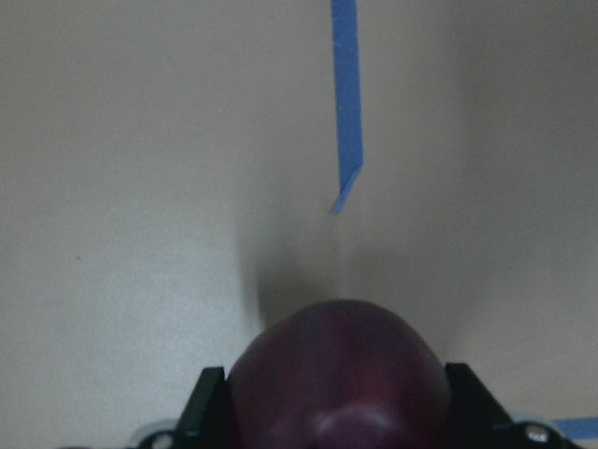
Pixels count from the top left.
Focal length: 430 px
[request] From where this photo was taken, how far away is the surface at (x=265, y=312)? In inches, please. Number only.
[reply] 7.1
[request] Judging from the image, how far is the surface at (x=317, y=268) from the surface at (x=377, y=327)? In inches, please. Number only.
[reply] 2.0
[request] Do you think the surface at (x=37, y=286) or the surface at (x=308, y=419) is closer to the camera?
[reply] surface at (x=308, y=419)
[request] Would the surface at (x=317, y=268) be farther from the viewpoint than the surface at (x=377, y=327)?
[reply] Yep.
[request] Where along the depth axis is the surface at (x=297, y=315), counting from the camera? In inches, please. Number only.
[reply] 5.7
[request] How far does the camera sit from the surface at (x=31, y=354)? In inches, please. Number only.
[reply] 7.3
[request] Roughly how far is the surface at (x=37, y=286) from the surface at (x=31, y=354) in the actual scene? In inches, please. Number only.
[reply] 1.2
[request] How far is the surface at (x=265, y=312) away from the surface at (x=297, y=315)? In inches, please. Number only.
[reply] 1.6
